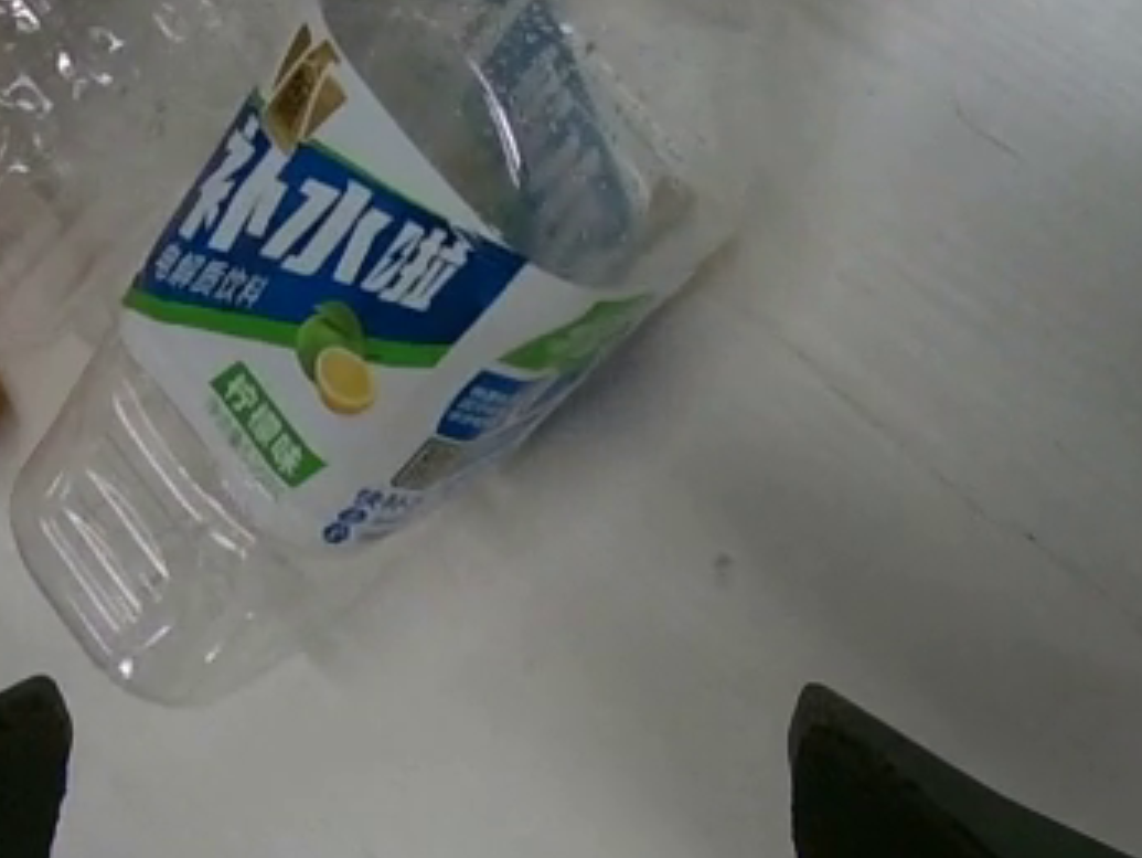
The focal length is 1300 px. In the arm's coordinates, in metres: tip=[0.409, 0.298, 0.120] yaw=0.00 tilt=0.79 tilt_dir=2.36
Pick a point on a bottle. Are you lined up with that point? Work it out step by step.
Bottle: at (491, 150)
Spot straight below the gripper: (788, 491)
Offset right in the picture ≈ -0.026 m
Offset up in the picture ≈ 0.058 m
Picture right, in the arm's axes = (cos(yaw), sin(yaw)) = (cos(0.00), sin(0.00)) = (1.000, 0.000)
Picture up, in the arm's axes = (-sin(yaw), cos(yaw)) = (0.000, 1.000)
Move = offset right · picture right + offset up · picture up = -0.026 · (1.000, 0.000) + 0.058 · (0.000, 1.000) = (-0.026, 0.058) m
New position = tip + move = (0.409, 0.298) + (-0.026, 0.058) = (0.383, 0.356) m
Length of the move = √((-0.026)² + 0.058²) = 0.064 m
Lined up (within 0.02 m)? 0.064 ≥ 0.02, so no
